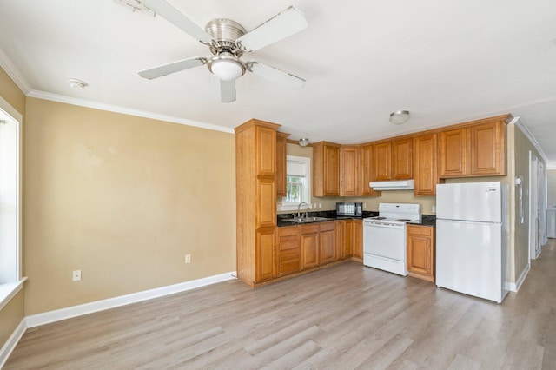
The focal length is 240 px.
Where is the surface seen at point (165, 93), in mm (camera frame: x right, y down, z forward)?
(-1216, -991, 2611)

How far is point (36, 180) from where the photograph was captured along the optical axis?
2.58 meters

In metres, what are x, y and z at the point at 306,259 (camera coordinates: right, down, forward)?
(0.49, 1.28, 4.16)

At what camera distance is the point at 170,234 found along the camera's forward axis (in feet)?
11.1

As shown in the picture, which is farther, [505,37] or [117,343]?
[117,343]

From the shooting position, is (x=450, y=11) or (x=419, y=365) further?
(x=419, y=365)

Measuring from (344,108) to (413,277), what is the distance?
2.99m

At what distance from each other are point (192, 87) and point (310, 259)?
3.23m

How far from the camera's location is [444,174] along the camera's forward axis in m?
3.80

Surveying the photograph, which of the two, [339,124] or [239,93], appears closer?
[239,93]

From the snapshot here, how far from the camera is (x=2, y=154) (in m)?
2.30

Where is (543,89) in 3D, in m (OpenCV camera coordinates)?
(2.67, -0.96, 2.43)

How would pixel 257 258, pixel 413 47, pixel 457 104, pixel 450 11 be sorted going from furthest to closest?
pixel 257 258 → pixel 457 104 → pixel 413 47 → pixel 450 11

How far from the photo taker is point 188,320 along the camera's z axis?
8.70 ft

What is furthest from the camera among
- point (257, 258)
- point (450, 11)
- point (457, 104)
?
point (257, 258)

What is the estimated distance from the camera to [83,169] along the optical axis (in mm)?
2838

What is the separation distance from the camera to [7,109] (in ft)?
6.87

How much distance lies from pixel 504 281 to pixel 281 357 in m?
3.15

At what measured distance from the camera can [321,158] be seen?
497 centimetres

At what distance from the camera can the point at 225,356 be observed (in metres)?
2.08

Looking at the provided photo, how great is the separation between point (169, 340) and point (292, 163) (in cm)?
348

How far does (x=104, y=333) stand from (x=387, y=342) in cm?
276

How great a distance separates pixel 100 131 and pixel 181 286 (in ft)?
7.50
